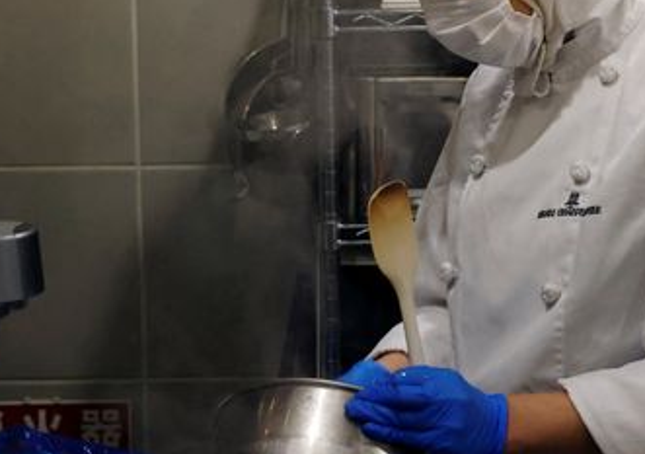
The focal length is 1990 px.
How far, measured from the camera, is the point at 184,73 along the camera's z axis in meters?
3.18

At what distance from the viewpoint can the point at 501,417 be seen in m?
1.86

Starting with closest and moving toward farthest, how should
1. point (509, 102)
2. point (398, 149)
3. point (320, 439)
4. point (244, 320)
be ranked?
1. point (320, 439)
2. point (509, 102)
3. point (398, 149)
4. point (244, 320)

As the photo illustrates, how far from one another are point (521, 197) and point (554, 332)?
147 mm

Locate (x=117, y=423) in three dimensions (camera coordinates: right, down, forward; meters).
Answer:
(-0.33, 0.32, 3.25)

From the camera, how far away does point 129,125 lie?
10.5 ft

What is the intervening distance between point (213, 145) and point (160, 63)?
0.51ft

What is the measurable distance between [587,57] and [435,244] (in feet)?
0.98

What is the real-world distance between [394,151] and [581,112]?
74 centimetres

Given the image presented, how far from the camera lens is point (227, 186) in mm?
3206

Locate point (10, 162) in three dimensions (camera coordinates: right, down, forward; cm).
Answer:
(-50, -10, 322)

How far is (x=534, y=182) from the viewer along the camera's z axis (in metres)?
2.03

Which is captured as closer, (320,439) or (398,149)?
(320,439)

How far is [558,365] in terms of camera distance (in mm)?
2001

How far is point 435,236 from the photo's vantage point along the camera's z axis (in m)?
2.21

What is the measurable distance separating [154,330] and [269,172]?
33 cm

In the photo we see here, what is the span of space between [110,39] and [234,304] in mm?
472

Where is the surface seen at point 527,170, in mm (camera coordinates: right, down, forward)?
(210, -58, 2047)

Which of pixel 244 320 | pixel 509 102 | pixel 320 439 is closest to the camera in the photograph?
pixel 320 439

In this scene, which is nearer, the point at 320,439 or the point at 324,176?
the point at 320,439

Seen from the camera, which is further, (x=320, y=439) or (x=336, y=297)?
(x=336, y=297)

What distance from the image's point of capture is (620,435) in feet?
6.15

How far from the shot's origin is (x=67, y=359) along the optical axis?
3.25 m
